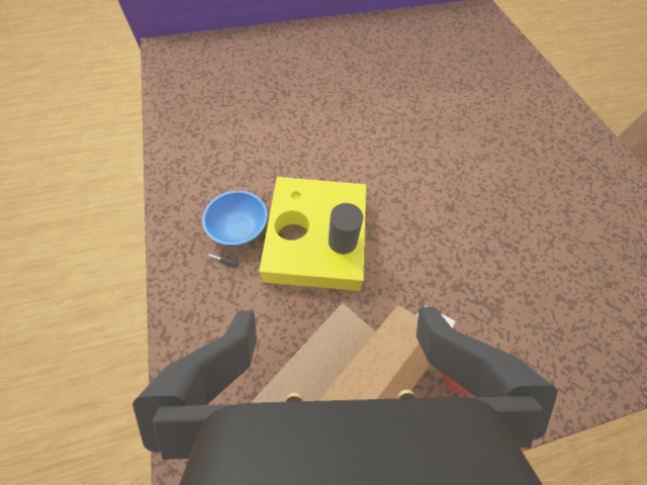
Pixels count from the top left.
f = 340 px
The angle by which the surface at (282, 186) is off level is 0 deg.
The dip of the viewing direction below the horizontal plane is 62 deg.
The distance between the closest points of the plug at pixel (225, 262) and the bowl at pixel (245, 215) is 14 mm.
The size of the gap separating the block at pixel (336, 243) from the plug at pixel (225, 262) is 34 mm.
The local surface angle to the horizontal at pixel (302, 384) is 0 deg.
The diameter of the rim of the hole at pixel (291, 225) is 44 mm.
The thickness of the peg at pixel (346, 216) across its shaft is 36 mm.
